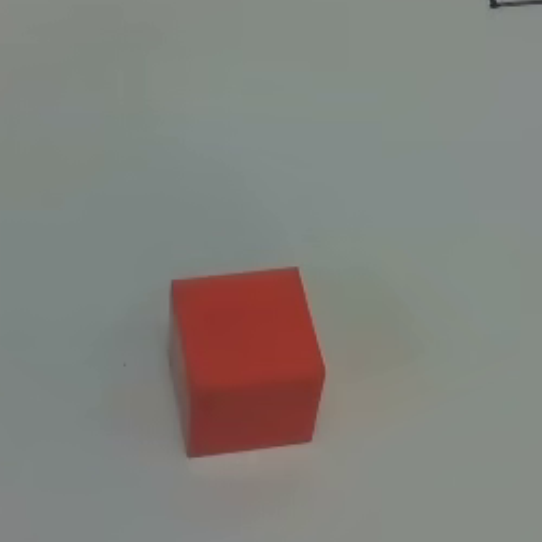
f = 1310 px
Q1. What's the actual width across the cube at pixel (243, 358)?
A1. Approx. 4.2cm.

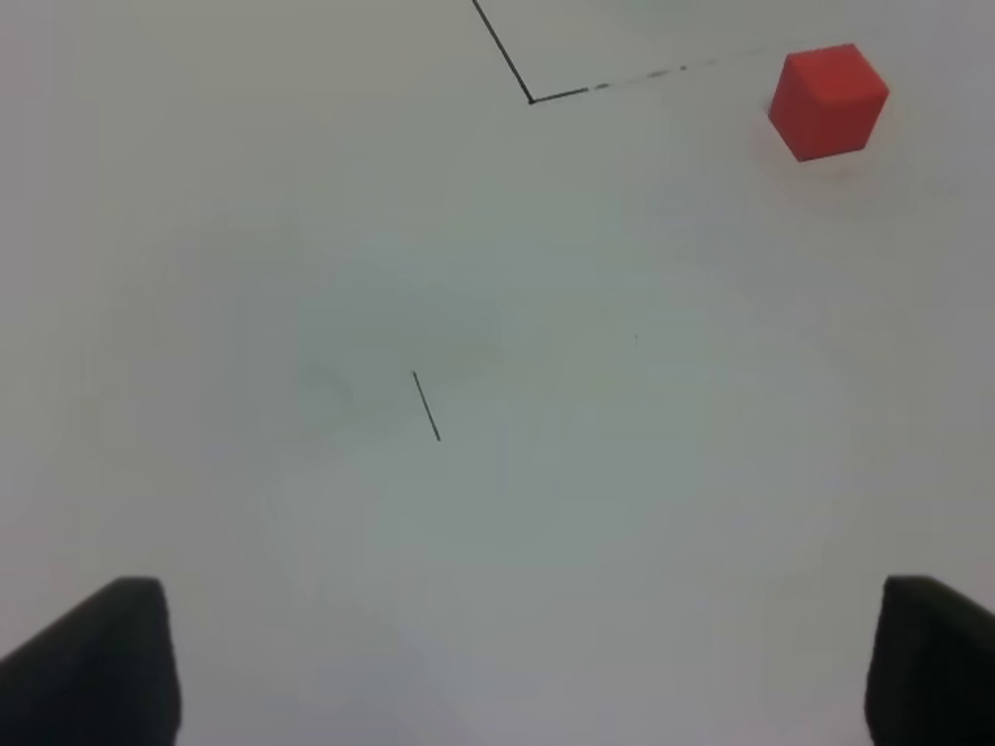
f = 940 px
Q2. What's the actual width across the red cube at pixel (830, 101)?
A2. Approx. 6.1cm.

